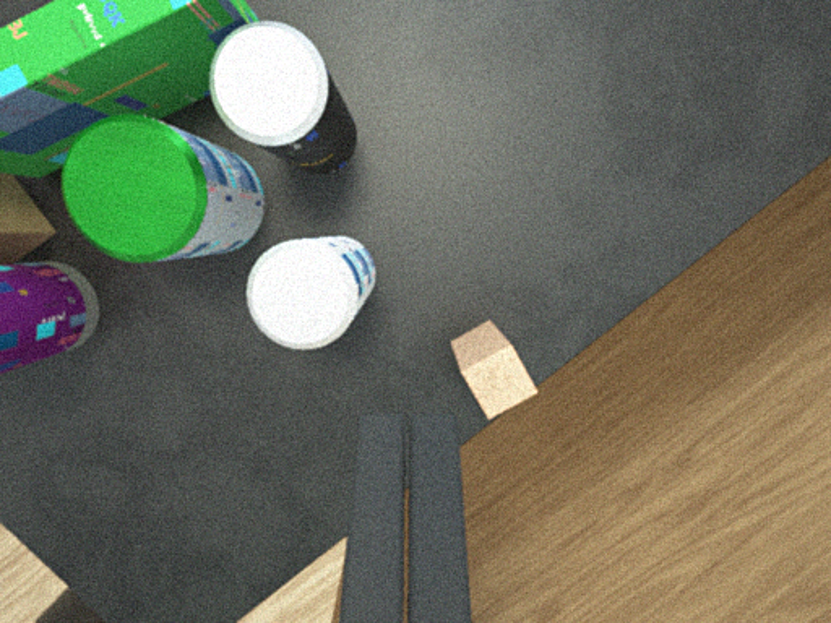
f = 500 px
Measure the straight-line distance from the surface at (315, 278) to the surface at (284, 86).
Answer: approx. 0.09 m
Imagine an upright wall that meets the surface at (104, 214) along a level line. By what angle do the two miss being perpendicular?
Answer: approx. 0°
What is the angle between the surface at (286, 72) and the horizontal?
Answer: approx. 0°
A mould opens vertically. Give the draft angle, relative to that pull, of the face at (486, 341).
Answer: approx. 0°
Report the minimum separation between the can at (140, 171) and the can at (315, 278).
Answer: approx. 0.04 m
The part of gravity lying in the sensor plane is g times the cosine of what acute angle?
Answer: approx. 81°
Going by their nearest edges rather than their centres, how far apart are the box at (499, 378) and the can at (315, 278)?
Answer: approx. 0.07 m
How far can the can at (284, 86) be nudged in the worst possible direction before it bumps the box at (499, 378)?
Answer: approx. 0.15 m
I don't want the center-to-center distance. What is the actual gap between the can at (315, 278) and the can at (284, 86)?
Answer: approx. 0.04 m
